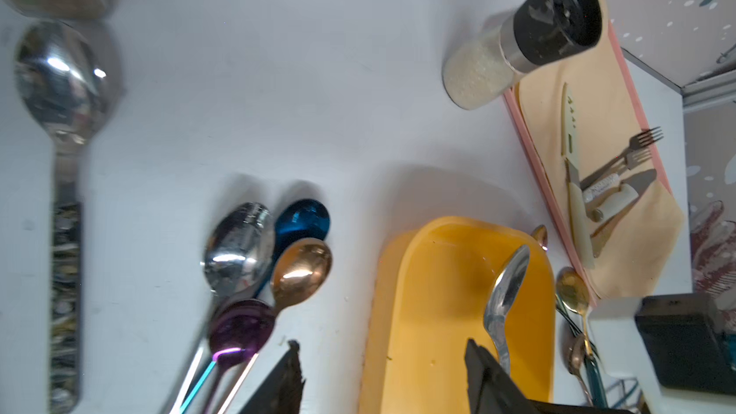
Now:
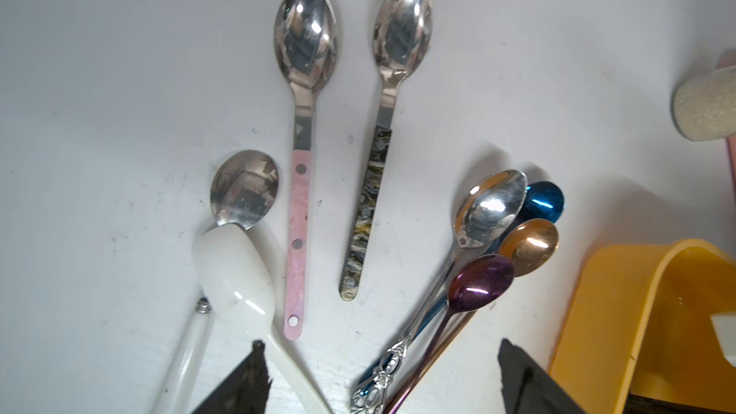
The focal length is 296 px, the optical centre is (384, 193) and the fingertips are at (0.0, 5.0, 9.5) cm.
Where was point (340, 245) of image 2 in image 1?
[44, 353]
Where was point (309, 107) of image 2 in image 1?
out of view
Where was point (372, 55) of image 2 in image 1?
[33, 117]
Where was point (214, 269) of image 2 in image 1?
out of view
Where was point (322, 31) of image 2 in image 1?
out of view
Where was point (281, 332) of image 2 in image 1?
out of view
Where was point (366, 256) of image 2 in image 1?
[83, 354]
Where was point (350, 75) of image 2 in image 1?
[8, 148]
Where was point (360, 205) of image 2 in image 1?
[54, 301]
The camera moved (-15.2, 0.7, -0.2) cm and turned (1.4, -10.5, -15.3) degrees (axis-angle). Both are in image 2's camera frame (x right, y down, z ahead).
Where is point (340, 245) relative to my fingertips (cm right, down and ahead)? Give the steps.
In image 1: (44, 353)
Lens distortion: small
Without the rotation = (44, 353) rotated by (-1.4, 10.5, 15.3) degrees = (122, 260)
Parallax in x = 122 - 340 = -218 px
Pixels from centre = 122 - 384 = -262 px
Depth = (focal length * move right - pixels from centre * move ahead) / parallax = (296 * (-15.2) - (-262) * (-0.2)) / (-218) = (-4499.2 - 52.4) / (-218) = -4551.6 / (-218) = 20.9 cm
Right of the camera: about -3.1 cm
Down from the camera: about 3.4 cm
From the fingertips = (right, down, depth) - fingertips = (-3.1, 3.4, 20.9) - (0.0, 5.0, 9.5) = (-3.1, -1.6, 11.4) cm
If I closed now, would that point be between the fingertips? no
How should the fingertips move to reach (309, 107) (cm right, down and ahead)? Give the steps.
In image 1: out of view, so can't triangulate
Depth: about 20.0 cm
Right of the camera: about -5.1 cm
Down from the camera: about -5.4 cm
From the fingertips = (right, down, depth) - fingertips = (-5.1, -5.4, 20.0) - (0.0, 5.0, 9.5) = (-5.1, -10.4, 10.5) cm
If I closed now, would that point be between the fingertips? no
